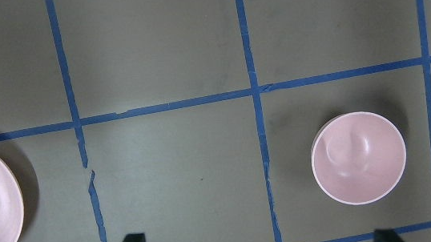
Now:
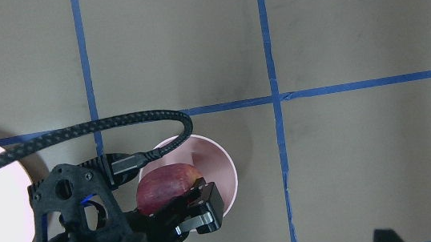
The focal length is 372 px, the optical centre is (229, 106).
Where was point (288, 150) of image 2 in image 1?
[269, 141]
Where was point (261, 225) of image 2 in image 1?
[244, 215]
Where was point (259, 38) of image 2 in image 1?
[237, 30]
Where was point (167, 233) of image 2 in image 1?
moved
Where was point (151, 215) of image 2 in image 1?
moved
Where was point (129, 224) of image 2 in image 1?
moved
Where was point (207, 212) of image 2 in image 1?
moved
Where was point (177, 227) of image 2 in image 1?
moved
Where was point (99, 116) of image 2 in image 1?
[79, 113]
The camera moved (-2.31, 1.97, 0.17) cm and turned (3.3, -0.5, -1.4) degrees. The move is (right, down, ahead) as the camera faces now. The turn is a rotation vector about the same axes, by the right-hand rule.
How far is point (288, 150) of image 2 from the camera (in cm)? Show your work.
In image 1: (269, 141)
Lens distortion: small
Corrected for the turn = (269, 141) rotated by (-3.3, 0.5, 1.4) degrees = (271, 164)
Parallax in x = 271 - 288 = -17 px
Pixels from centre = 271 - 229 = 42 px
Depth = (focal length * move right - pixels from centre * move ahead) / parallax = (372 * (-2.31) - 42 * 0.17) / (-17) = (-859.32 - 7.14) / (-17) = -866.46 / (-17) = 51.0 cm
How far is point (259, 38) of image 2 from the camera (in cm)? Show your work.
In image 1: (237, 30)
Lens distortion: small
Corrected for the turn = (237, 30) rotated by (-3.3, 0.5, 1.4) degrees = (242, 52)
Parallax in x = 242 - 259 = -17 px
Pixels from centre = 242 - 229 = 13 px
Depth = (focal length * move right - pixels from centre * move ahead) / parallax = (372 * (-2.31) - 13 * 0.17) / (-17) = (-859.32 - 2.21) / (-17) = -861.53 / (-17) = 50.7 cm
